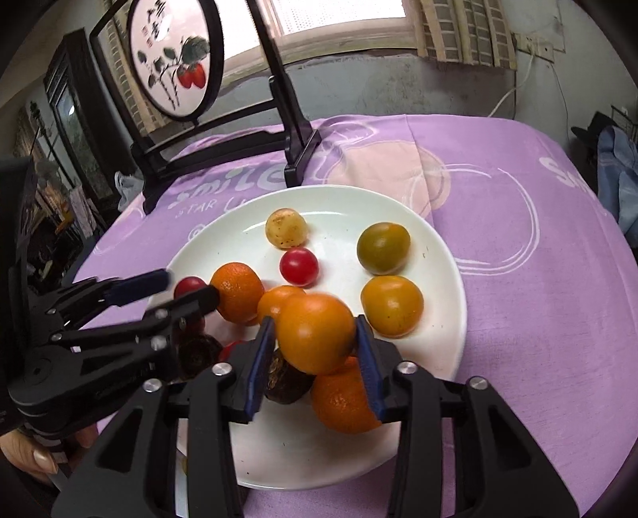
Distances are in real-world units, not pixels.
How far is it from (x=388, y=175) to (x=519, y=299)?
7.34 inches

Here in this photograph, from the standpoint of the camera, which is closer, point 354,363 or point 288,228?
point 354,363

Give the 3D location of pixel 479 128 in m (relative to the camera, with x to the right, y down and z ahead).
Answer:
(0.256, -0.207, 0.280)

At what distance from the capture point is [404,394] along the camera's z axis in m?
0.067

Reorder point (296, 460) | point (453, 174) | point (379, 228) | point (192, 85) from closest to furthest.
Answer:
point (296, 460)
point (379, 228)
point (453, 174)
point (192, 85)

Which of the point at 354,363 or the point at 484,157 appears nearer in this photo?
the point at 354,363

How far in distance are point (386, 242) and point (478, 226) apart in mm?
99

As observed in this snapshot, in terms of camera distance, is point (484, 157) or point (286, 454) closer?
point (286, 454)

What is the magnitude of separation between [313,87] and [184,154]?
559 mm

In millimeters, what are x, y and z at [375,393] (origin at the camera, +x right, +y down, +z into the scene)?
(19, 44, 70)

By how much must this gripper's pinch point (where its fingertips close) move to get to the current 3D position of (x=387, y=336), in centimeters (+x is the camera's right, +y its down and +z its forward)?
(4.4, 1.2, 1.6)

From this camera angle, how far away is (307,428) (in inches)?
4.86

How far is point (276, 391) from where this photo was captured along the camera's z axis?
0.392 feet

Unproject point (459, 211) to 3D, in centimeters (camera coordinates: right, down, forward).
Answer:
(13.4, -4.5, 19.8)

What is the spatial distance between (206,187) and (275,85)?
0.211 m

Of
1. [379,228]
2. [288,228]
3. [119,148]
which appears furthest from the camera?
[119,148]

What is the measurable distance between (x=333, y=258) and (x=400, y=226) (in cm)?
6.5

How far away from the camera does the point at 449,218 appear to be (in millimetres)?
197

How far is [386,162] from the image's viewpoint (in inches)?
10.62

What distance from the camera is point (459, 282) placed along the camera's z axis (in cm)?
13.5

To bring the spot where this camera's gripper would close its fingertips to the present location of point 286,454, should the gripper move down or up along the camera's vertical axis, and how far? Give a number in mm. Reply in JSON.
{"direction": "down", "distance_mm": 79}

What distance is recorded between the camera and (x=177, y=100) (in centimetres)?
30.1

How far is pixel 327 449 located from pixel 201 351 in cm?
10.5

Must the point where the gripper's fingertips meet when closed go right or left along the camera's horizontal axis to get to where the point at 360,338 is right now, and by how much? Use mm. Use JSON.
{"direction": "right", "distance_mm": 18}

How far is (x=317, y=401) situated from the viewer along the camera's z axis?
11.2 cm

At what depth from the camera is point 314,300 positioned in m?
0.107

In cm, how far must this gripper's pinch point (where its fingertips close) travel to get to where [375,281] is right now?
4.6
